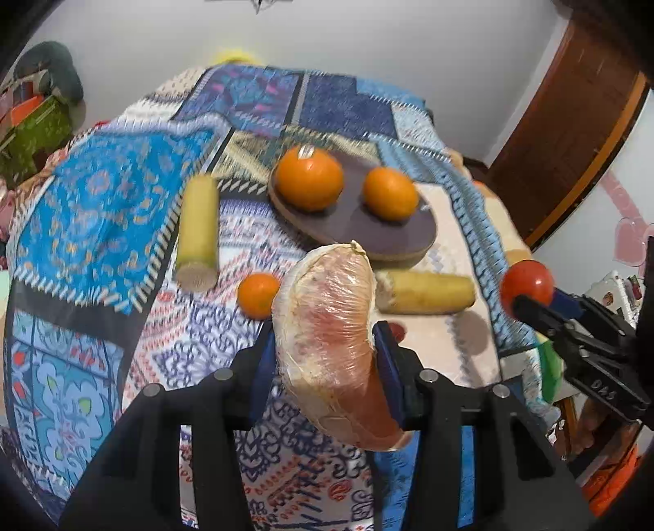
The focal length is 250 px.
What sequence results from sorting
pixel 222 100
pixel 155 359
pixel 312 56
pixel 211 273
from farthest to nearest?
pixel 312 56, pixel 222 100, pixel 211 273, pixel 155 359

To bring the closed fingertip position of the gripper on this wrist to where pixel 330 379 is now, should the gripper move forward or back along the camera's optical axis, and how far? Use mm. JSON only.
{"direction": "back", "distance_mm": 35}

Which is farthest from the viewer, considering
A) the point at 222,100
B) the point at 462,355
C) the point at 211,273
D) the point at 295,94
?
the point at 295,94

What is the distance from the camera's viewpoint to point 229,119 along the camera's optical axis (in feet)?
1.02

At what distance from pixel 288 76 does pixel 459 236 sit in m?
0.49

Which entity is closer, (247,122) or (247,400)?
(247,400)

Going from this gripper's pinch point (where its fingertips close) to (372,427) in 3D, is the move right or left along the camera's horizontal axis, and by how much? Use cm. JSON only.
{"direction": "right", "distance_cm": 2.0}

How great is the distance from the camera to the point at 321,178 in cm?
21.2

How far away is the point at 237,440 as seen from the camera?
4.80 inches

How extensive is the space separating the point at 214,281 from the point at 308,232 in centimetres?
8.7

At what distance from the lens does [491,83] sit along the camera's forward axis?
44.81 inches

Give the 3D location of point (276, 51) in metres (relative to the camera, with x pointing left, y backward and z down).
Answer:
(0.248, -0.870, -1.019)

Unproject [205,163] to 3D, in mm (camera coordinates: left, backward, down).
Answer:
(145, -258, -119)

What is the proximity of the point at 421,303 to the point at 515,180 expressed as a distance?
2079mm

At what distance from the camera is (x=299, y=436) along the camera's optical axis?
0.13m

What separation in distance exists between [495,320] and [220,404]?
286 millimetres

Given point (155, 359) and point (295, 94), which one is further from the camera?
point (295, 94)

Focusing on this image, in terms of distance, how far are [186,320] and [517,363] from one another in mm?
338

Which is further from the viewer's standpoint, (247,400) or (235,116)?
(235,116)

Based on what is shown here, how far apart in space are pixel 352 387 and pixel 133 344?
0.15 m

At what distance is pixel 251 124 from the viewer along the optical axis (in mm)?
339

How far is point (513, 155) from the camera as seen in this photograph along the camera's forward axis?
1.50 m

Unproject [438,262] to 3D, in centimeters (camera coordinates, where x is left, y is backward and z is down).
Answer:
(-12.4, -26.2, -0.1)

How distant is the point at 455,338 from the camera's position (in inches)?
8.30

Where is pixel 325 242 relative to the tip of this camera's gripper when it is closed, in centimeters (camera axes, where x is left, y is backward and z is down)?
(0.1, -7.5, -5.2)

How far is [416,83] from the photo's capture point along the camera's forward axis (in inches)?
45.26

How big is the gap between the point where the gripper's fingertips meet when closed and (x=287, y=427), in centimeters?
7.5
